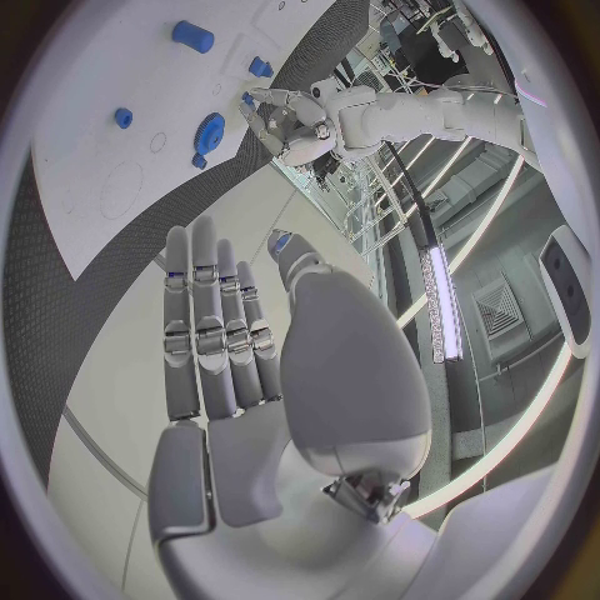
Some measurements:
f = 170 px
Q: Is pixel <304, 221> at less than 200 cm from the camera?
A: yes
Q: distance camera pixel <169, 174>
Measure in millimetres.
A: about 191 mm
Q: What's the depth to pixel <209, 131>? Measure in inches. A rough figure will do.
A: about 8 in
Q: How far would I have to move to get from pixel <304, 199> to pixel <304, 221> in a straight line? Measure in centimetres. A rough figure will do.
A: about 15 cm
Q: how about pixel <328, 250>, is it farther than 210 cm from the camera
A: no
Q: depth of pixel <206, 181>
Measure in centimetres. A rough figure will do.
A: about 33 cm
